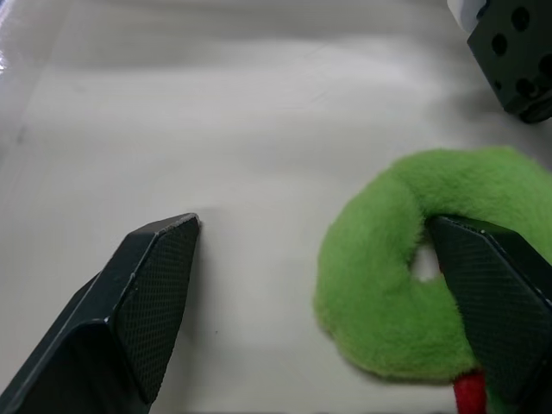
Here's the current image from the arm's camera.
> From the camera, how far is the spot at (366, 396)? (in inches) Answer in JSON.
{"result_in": 3.4}
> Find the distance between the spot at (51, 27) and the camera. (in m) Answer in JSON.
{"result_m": 0.145}
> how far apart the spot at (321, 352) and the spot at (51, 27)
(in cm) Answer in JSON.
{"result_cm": 17.0}
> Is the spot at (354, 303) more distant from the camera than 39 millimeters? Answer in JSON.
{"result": true}
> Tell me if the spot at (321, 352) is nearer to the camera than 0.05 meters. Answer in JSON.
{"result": false}
